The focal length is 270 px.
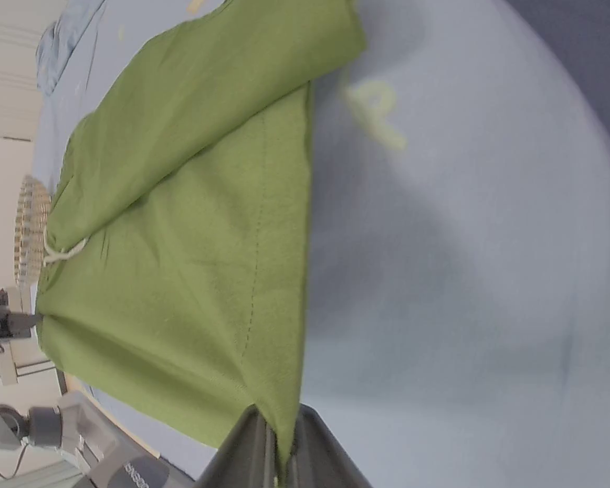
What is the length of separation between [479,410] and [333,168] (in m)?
0.12

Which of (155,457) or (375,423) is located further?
(155,457)

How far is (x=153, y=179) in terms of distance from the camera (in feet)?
0.55

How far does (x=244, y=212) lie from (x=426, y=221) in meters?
0.08

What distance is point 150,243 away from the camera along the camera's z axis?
0.19m

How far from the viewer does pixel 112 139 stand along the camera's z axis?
0.18 meters

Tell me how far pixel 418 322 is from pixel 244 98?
4.82 inches

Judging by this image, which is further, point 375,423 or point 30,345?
point 30,345

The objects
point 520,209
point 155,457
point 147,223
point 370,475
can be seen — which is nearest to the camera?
point 520,209

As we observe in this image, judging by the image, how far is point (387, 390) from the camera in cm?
10.6

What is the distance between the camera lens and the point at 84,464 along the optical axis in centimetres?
28.1

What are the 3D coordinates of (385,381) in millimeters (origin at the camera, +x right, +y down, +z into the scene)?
(36, 58, 108)

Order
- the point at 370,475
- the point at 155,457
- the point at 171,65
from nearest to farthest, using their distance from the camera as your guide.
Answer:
the point at 370,475, the point at 171,65, the point at 155,457

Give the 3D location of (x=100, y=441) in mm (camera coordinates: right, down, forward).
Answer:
(-305, 297, 278)

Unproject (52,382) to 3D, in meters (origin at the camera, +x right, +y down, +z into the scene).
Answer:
(-2.748, 1.478, 1.988)

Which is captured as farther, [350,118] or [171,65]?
[171,65]

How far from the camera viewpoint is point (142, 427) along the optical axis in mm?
231

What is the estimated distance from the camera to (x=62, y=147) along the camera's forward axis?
435 mm

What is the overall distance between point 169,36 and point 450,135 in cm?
19.1

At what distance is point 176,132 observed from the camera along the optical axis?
140 millimetres

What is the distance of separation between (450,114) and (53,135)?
2.902 ft

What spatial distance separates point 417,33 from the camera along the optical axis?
0.341ft

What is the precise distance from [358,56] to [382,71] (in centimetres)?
1.6
